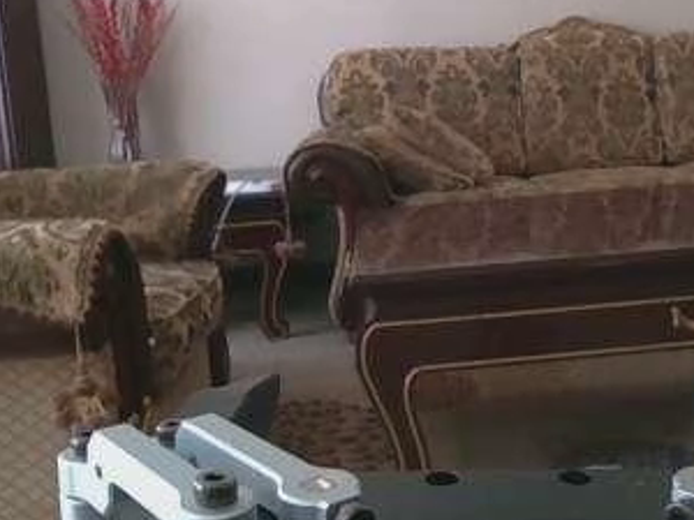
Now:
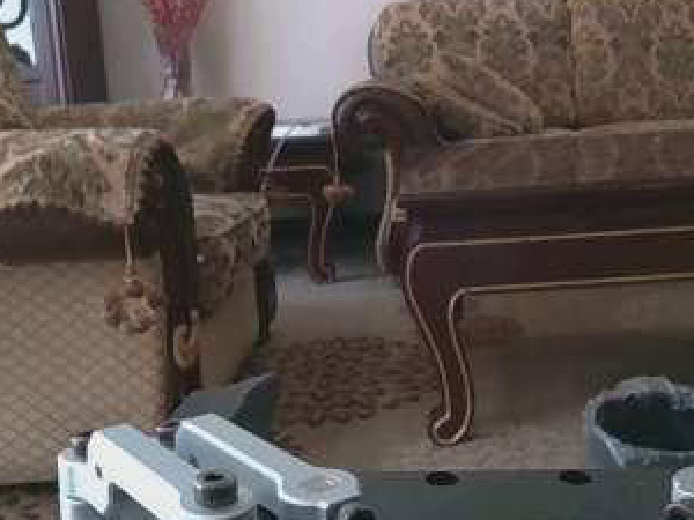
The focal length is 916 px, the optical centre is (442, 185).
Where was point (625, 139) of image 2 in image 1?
[574, 197]
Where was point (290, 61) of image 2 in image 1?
[240, 110]
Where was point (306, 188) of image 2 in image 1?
[258, 245]
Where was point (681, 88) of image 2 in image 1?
[629, 136]
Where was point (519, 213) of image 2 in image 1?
[472, 292]
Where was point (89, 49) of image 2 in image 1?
[33, 101]
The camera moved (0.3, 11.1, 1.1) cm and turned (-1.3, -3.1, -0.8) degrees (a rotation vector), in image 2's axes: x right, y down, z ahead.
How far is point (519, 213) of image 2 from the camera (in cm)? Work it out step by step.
Match in image 1: (472, 292)
Lens distortion: small
With the camera's turn undone = (472, 292) rotated by (1.3, 3.1, 0.8) degrees = (520, 272)
Parallax in y = 272 − 213 = 59 px
Pixels from centre = 272 − 185 = 87 px
Depth = (focal length × move down − pixels from centre × move ahead) / parallax = (916 × 11.1 − 87 × 1.1) / 59 = (10167.6 − 95.7) / 59 = 10071.9 / 59 = 170.7 cm
